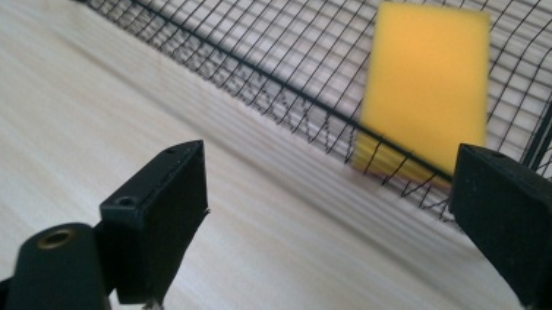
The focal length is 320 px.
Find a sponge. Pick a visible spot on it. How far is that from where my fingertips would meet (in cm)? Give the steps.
Where the fingertips would meet: at (321, 152), depth ~ 11.2 cm
Sponge: at (428, 84), depth ~ 18.8 cm
Forward = object depth - fingertip depth = 18.8 - 11.2 = 7.6 cm
Right of the fingertips ~ 6.9 cm
Down from the fingertips ~ -3.6 cm
Distance = sqrt(forward**2 + right**2 + down**2) = sqrt(7.6**2 + 6.9**2 + (-3.6)**2) = 10.9 cm
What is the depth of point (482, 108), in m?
0.180
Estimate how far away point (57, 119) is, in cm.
23.8
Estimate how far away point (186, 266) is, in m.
0.195
